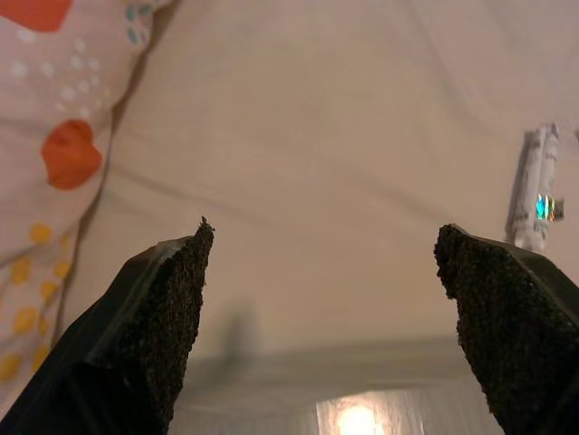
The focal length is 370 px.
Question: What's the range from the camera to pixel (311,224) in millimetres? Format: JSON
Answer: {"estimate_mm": 311}

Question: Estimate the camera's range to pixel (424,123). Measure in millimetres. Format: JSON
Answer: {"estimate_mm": 377}

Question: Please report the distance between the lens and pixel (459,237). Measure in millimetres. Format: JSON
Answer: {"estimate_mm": 99}

